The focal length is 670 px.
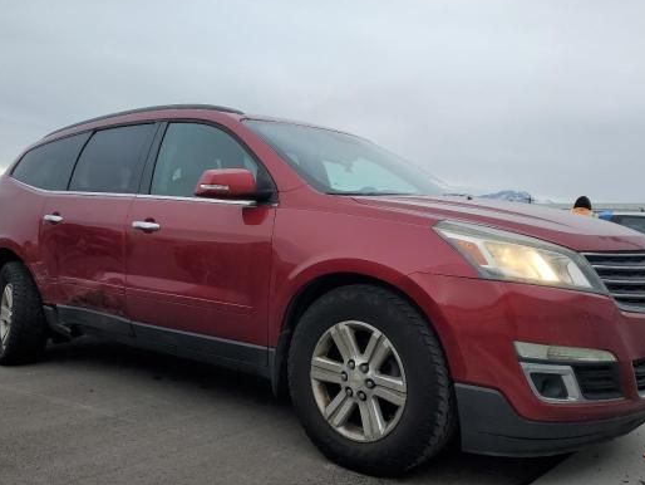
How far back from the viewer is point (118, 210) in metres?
4.00

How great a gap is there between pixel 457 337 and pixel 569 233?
66 centimetres

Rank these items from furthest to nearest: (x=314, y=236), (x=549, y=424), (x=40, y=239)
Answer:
(x=40, y=239) → (x=314, y=236) → (x=549, y=424)

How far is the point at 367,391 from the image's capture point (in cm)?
278

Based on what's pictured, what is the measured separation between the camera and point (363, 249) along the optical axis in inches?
112

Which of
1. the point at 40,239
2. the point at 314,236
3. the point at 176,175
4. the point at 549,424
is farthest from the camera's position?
the point at 40,239

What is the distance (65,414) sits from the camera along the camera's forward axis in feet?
11.9

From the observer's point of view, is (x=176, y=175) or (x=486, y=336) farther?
(x=176, y=175)

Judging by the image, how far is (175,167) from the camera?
3.88m

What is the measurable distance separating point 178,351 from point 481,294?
184 cm

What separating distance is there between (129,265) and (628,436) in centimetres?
287

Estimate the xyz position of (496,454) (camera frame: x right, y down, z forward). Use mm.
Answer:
(677, 823, 2584)

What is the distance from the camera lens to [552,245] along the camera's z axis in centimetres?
265

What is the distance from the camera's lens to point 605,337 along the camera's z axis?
101 inches

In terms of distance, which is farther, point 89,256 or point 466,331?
point 89,256

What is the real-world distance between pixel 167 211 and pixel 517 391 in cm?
212

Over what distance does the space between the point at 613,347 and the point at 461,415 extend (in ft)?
2.10

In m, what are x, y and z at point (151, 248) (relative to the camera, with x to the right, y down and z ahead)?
(-0.96, 0.03, 3.75)

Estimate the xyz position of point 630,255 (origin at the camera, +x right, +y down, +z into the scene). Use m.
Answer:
(1.32, 0.06, 2.87)

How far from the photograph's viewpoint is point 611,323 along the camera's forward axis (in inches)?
102

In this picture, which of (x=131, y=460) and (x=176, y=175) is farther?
(x=176, y=175)

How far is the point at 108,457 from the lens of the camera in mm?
2956

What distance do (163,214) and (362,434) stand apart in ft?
5.52
